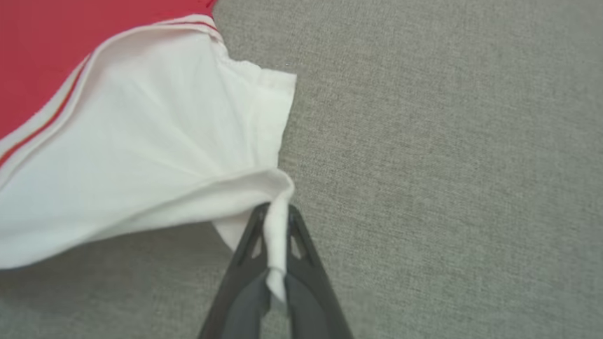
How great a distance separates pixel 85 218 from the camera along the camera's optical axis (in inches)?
4.47

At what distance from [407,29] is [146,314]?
0.653 ft

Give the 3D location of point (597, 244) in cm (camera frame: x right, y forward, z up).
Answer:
(13.0, 16.1, -3.3)

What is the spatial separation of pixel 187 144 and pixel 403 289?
10.0 cm

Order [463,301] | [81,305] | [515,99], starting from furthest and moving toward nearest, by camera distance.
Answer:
[515,99] > [463,301] > [81,305]

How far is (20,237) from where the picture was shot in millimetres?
108

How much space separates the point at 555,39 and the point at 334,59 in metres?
0.148

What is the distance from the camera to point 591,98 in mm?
206

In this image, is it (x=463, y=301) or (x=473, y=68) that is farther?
(x=473, y=68)

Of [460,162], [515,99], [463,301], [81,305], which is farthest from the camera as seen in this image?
[515,99]

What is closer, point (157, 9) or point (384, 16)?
point (157, 9)

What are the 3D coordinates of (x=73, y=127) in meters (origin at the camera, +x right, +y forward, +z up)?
(-0.094, 0.131, 0.018)

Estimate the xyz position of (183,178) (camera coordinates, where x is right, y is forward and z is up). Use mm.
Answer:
(-44, 124, -3)

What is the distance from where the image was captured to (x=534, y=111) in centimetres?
19.2

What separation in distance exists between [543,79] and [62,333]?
0.867 feet

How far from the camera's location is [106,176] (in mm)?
122

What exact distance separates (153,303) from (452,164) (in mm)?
142

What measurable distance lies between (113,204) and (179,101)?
50mm

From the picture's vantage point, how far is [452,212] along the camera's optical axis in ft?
0.503

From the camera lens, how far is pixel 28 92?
144mm

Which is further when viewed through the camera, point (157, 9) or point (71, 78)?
point (157, 9)

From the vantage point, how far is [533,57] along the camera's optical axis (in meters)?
0.214

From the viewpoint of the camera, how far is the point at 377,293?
13.2cm
